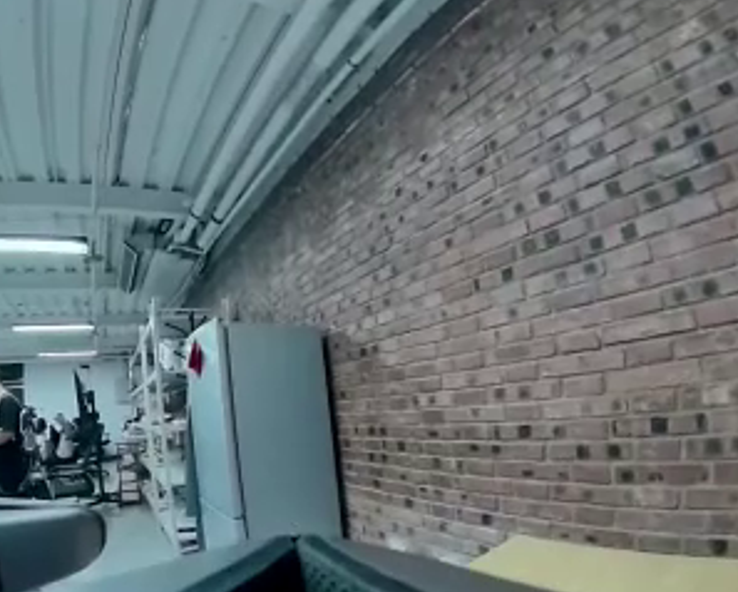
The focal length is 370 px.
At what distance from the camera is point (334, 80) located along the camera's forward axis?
1680mm

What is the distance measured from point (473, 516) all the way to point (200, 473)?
1340mm

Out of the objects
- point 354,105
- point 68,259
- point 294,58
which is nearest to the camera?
point 294,58

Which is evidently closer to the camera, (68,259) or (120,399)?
(68,259)

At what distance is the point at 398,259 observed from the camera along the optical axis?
5.136 feet

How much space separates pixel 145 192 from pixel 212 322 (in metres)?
1.844

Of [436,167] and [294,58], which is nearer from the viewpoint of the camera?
[436,167]

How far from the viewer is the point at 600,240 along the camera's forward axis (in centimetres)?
97.5

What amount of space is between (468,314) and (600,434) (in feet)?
1.826

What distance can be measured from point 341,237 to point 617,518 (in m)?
1.577

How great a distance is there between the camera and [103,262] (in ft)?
10.841

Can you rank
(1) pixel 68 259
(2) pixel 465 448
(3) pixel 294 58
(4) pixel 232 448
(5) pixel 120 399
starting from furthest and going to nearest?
(5) pixel 120 399 → (1) pixel 68 259 → (3) pixel 294 58 → (4) pixel 232 448 → (2) pixel 465 448

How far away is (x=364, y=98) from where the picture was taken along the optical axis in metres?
1.783

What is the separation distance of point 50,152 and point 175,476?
2.604 meters

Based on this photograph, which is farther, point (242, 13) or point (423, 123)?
point (242, 13)

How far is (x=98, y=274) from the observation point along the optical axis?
3.291 metres

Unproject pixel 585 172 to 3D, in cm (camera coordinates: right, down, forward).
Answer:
(60.7, -34.9, 100.8)

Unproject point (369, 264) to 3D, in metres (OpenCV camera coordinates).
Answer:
(0.002, -0.141, 1.711)

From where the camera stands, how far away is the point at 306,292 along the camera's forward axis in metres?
2.119

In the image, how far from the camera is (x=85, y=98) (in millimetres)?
1744

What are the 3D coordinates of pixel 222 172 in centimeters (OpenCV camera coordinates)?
(-86.7, -77.4, 215.0)

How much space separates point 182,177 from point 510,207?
2.541 meters

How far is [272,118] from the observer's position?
187.2 centimetres
